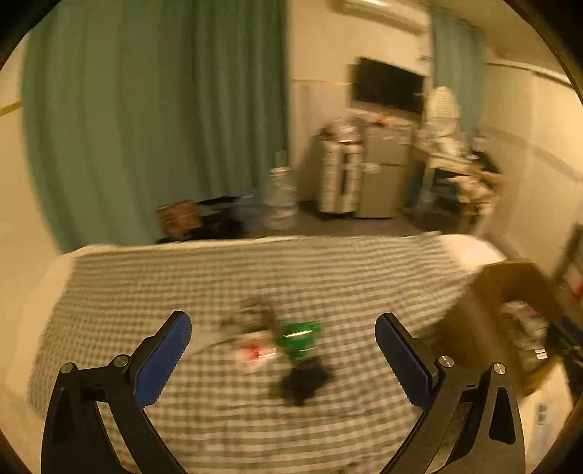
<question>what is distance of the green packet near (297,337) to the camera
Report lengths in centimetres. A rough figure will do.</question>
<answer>32 centimetres</answer>
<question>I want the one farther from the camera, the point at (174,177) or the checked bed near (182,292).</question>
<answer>The point at (174,177)</answer>
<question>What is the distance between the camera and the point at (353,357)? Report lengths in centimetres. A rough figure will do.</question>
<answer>31 centimetres</answer>
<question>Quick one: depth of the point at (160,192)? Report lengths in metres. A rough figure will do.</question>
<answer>1.40 metres</answer>
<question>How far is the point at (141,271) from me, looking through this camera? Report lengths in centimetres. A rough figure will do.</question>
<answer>45 centimetres</answer>
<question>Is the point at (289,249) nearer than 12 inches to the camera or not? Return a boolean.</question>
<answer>False</answer>
